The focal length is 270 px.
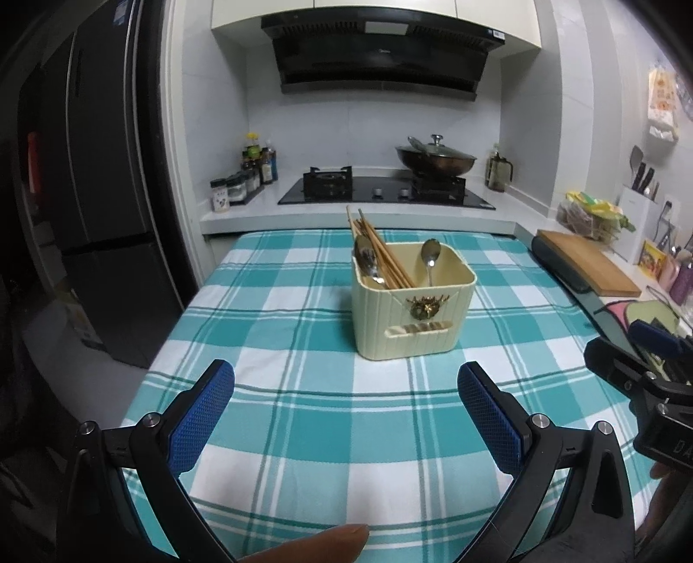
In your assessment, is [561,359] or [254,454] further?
[561,359]

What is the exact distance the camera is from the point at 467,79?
80.5 centimetres

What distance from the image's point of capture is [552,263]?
0.54m

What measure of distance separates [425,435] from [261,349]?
0.870ft

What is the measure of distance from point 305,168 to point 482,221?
86.0cm

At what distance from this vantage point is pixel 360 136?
110.6 centimetres

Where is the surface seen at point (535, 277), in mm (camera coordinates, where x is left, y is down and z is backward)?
(-482, -24, -547)

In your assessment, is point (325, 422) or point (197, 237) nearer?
point (325, 422)

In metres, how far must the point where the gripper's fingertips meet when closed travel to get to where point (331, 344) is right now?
0.28

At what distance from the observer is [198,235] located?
75.2 centimetres

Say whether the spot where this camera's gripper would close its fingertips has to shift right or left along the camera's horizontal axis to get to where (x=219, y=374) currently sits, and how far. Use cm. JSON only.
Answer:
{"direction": "left", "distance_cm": 5.0}

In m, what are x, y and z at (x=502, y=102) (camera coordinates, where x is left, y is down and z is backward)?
(-0.789, -0.917, -0.920)

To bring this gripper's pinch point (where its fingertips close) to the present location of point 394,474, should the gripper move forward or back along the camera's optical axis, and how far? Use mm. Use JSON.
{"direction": "forward", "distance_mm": 102}

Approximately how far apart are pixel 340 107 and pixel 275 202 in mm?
606

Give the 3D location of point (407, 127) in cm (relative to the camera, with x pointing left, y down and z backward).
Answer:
(-29.8, -74.8, -106.9)

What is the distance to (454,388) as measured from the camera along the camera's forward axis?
12.76 inches

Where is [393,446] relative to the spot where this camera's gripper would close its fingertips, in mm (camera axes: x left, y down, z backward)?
(-57, 148, -132)

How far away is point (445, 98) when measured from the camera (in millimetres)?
969

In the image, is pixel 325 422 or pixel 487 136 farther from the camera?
pixel 487 136

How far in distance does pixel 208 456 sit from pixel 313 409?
14.7 centimetres

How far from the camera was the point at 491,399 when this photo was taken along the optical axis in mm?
78

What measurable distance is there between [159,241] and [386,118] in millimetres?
1071

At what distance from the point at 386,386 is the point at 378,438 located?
0.256 feet

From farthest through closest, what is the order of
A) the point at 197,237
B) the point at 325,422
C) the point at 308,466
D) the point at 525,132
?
the point at 525,132 > the point at 197,237 > the point at 325,422 > the point at 308,466

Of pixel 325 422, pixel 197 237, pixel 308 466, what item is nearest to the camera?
pixel 308 466

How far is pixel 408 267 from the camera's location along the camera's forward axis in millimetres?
427

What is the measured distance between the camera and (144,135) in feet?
1.69
